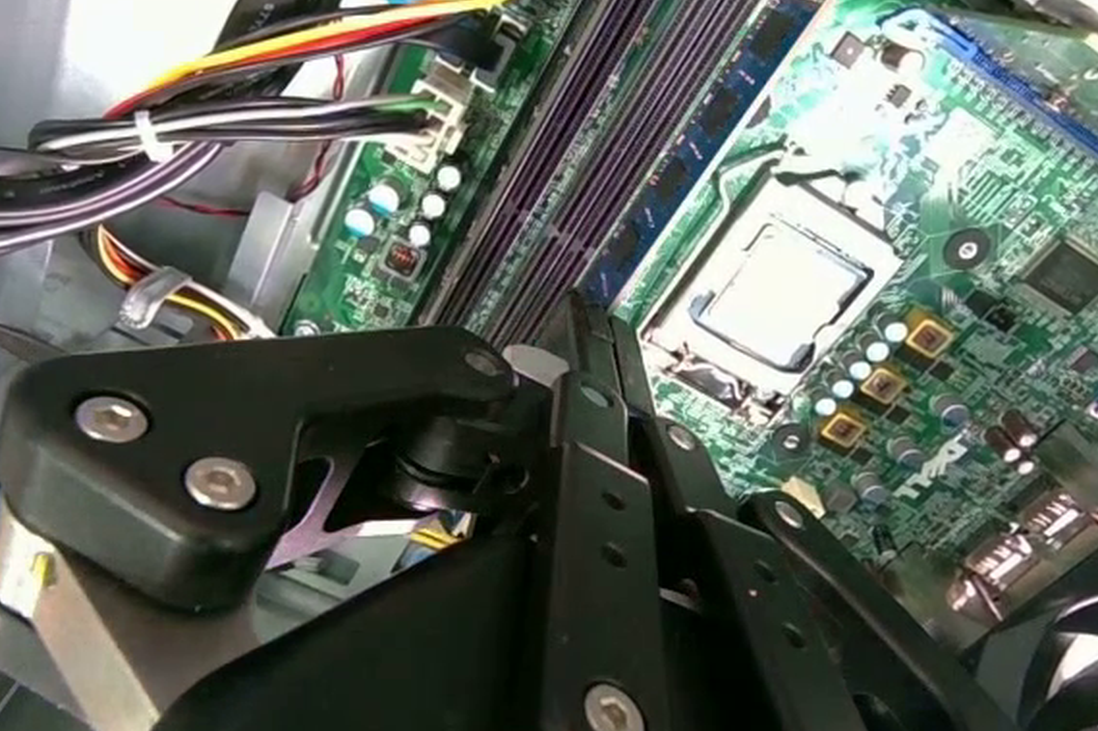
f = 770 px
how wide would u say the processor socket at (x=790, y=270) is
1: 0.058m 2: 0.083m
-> 1
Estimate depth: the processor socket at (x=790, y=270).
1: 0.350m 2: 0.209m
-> 2
